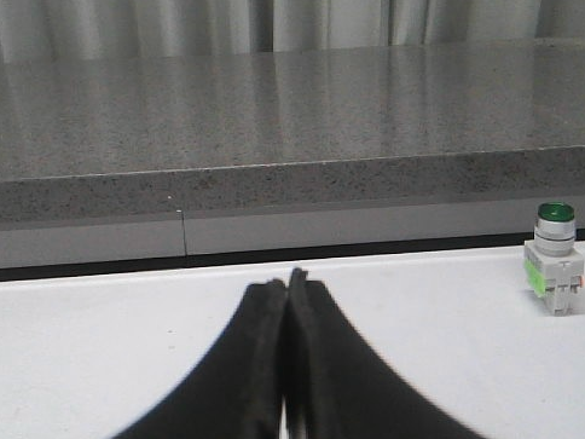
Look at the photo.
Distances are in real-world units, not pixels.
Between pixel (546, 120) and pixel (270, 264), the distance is 309 mm.
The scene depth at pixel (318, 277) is 520 mm.
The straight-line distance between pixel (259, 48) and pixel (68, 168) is 657 mm.
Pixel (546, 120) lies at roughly 589 mm from the camera.
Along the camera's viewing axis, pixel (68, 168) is 517 mm out.
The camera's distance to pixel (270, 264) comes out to 547 mm.
